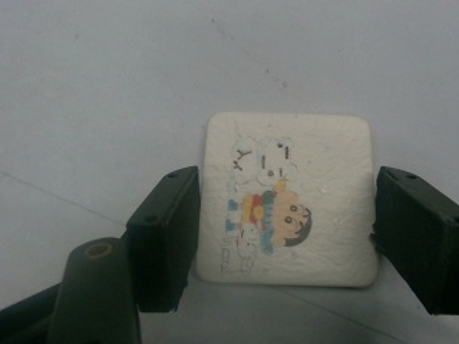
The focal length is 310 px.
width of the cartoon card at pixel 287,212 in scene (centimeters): 5
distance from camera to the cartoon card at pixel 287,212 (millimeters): 88
